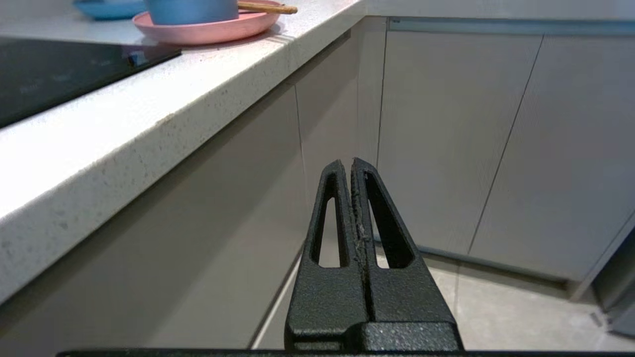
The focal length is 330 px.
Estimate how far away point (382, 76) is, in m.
0.790
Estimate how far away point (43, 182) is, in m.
0.178
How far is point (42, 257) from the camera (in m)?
0.177
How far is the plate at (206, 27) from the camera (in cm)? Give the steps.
Real size ≈ 15.6 cm
Edge pixels: (139, 29), (270, 26)
Apparent size = √((270 - 139)² + (29 - 26)²) = 131 px
Depth = focal length · real size / apparent size = 330 · 15.6 / 131 = 39.3 cm
